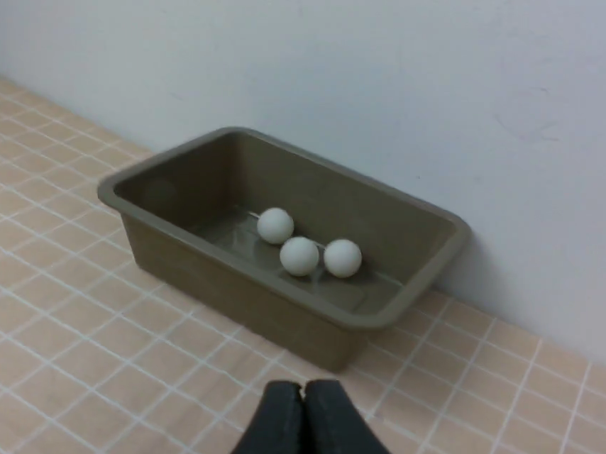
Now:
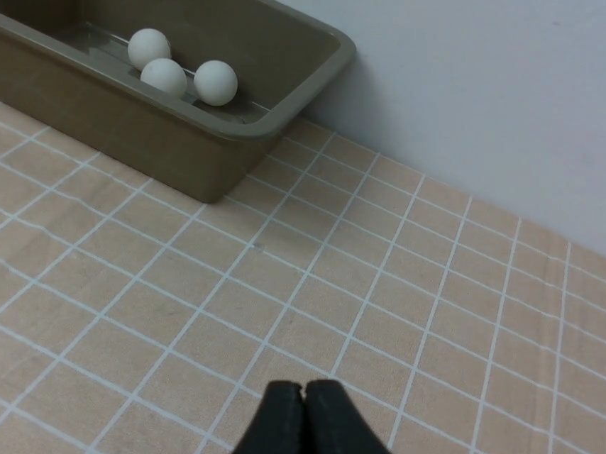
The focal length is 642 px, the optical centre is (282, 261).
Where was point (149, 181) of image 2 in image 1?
[283, 352]
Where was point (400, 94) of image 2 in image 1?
[512, 266]
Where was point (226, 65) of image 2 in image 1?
[351, 243]
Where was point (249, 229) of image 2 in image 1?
[370, 398]
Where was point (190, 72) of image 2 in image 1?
[321, 246]
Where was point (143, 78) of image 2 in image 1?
[281, 258]
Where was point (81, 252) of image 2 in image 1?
[226, 422]
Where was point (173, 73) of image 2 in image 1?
[305, 252]
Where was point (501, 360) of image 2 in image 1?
out of view
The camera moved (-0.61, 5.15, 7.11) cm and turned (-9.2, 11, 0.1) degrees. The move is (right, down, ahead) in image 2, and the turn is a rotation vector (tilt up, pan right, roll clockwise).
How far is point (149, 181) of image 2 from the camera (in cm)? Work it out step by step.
In image 1: (283, 352)
Lens distortion: small
Without the rotation = (283, 352) rotated by (9.2, -11, -0.1) degrees = (159, 249)
Shift in y = 249 - 181 = 68 px
Pixels from centre = 249 - 261 = -12 px
Depth = (focal length * move down - pixels from centre * move ahead) / shift = (642 * 5.15 - (-12) * 7.11) / 68 = (3306.3 - (-85.32)) / 68 = 3391.62 / 68 = 49.9 cm
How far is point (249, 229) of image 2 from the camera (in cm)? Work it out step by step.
In image 1: (370, 398)
Lens distortion: small
Without the rotation = (370, 398) rotated by (9.2, -11, -0.1) degrees = (246, 292)
Shift in y = 292 - 229 = 63 px
Pixels from centre = 292 - 261 = 31 px
Depth = (focal length * move down - pixels from centre * move ahead) / shift = (642 * 5.15 - 31 * 7.11) / 63 = (3306.3 - 220.41) / 63 = 3085.89 / 63 = 49.0 cm
